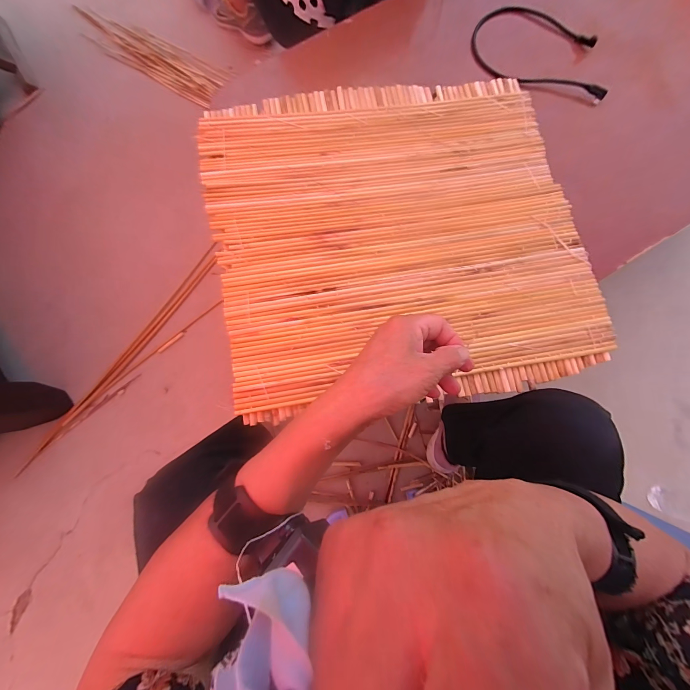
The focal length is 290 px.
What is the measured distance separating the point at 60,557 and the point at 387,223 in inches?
42.65

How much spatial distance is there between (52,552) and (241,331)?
33.71 inches

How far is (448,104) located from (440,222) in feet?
0.662

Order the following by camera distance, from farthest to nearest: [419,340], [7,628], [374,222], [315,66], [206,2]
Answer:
[206,2] → [7,628] → [315,66] → [374,222] → [419,340]

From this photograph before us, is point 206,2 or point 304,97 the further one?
point 206,2

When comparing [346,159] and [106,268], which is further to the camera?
[106,268]

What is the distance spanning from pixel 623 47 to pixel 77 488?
4.815 ft

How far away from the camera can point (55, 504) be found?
28.70 inches

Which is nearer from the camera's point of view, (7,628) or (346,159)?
(346,159)

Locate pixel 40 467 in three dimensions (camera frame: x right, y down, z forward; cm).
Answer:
(-76.6, 30.9, 73.4)

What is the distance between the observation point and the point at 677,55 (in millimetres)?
494

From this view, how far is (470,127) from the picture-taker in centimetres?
44.3

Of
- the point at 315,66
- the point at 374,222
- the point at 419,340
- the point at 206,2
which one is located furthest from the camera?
the point at 206,2

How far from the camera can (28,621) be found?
2.294ft

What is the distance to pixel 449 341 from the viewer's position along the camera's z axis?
26.2cm

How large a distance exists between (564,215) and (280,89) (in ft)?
1.547

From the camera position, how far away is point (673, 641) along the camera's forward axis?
17.0cm

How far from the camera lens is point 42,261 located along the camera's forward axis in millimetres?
817

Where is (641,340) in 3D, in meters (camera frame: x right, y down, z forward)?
(0.877, -0.012, 0.860)

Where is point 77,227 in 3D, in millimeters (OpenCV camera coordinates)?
(-774, -339, 841)

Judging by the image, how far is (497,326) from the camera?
0.393 m

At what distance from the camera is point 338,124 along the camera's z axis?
432mm

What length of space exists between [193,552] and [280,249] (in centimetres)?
34.2
